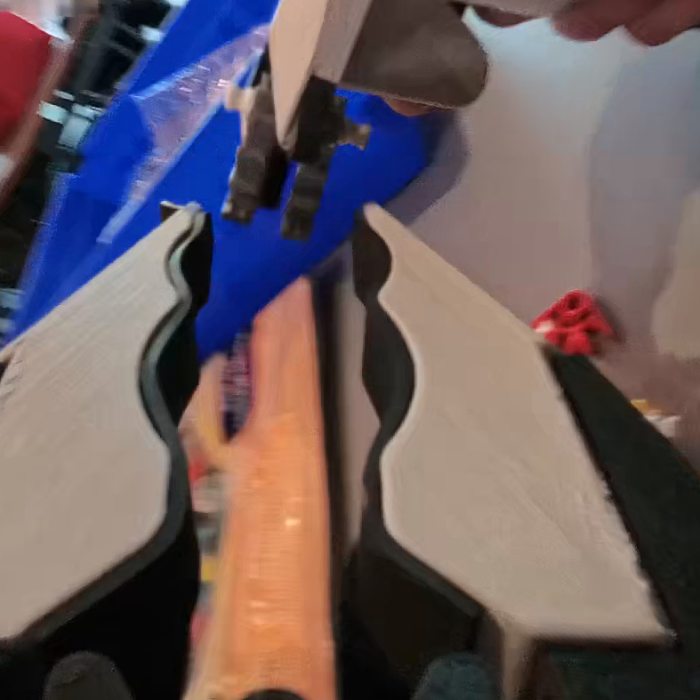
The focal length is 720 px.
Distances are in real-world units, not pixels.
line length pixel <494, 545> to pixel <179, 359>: 0.050 meters
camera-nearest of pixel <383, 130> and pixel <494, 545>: pixel <494, 545>
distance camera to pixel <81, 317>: 0.098 meters
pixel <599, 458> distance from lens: 0.084 meters
